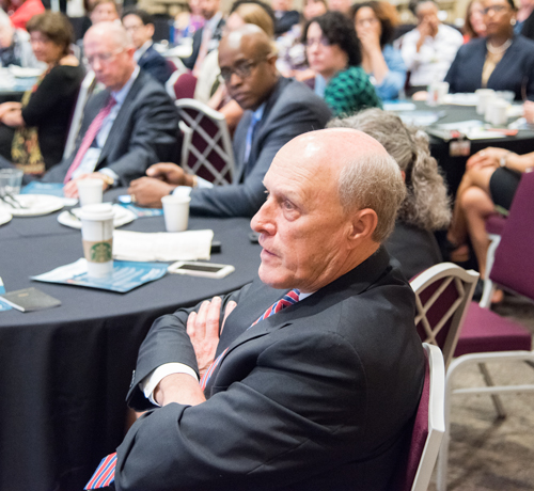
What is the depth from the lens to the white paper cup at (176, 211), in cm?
201.4
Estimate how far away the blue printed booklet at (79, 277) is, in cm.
162.6
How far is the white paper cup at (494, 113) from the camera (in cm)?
398.4
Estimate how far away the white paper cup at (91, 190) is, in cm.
219.1
